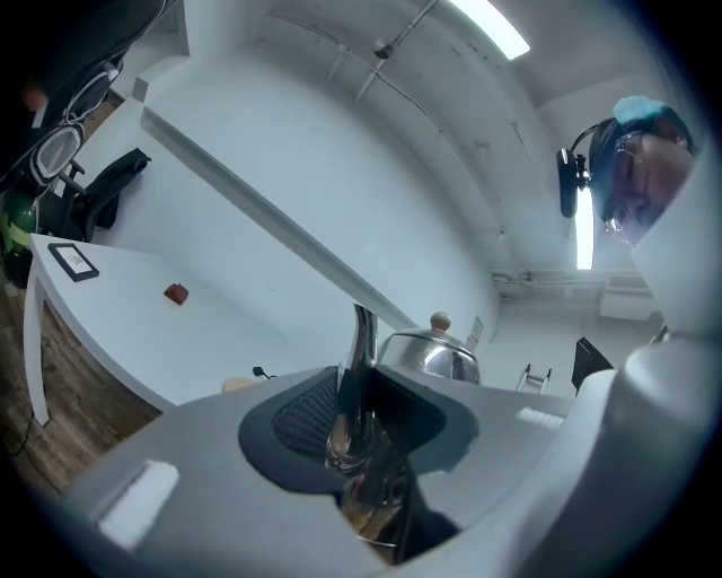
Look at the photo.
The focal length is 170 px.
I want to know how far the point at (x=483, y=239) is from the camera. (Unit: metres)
2.076 m.

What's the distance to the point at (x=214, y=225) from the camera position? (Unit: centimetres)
101.7 cm.

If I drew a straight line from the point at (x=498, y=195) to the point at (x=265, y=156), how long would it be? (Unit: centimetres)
250.1 cm.

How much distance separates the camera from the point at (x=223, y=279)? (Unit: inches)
42.1 in.

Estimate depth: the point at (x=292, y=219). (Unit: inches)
44.7 in.

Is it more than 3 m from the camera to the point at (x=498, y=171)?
No.

